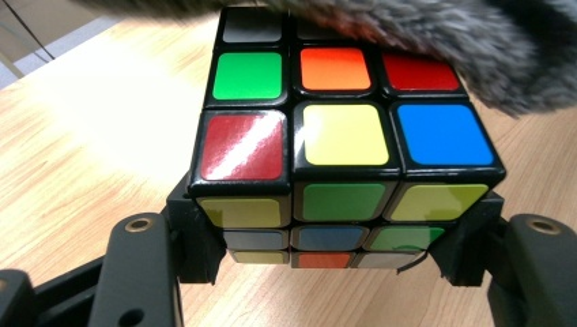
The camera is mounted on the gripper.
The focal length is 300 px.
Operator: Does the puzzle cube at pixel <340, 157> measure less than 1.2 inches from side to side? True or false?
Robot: false
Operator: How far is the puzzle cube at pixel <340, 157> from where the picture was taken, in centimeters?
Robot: 6.2 centimeters.
